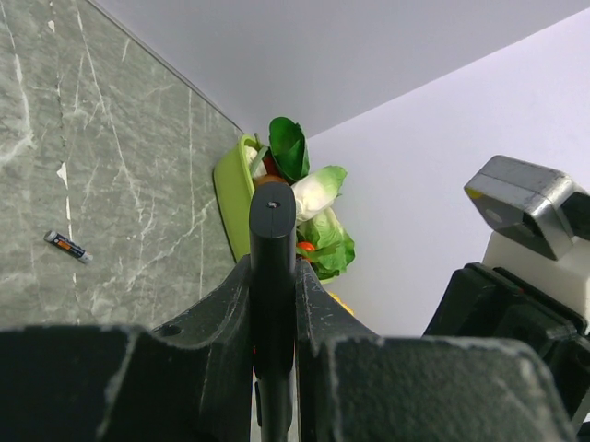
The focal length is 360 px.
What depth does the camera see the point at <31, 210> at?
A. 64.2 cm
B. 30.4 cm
B.

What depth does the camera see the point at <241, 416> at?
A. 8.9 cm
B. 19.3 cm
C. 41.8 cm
A.

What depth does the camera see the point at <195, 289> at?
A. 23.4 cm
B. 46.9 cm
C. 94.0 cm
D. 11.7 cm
B.

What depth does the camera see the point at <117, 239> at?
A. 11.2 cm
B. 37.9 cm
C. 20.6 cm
B.

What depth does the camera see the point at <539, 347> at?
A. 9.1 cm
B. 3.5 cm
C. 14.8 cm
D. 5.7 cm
C.

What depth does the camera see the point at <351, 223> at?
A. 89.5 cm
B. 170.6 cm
A.

